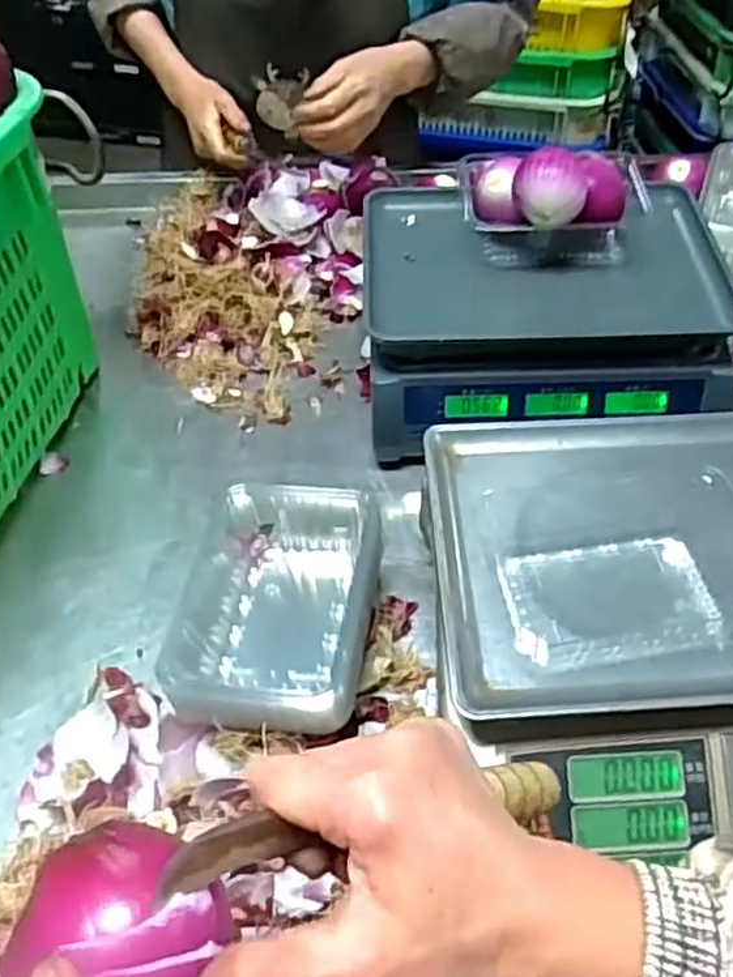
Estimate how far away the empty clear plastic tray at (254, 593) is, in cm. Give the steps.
Opposite edges: (269, 484), (269, 730)
Physical size ≈ 18.6 cm
Size in the image = 730 - 484 = 246 px
Focal length ≈ 820 px
Distance = focal length * physical size / size in the image = 820 * 18.6 / 246 = 62.0 cm
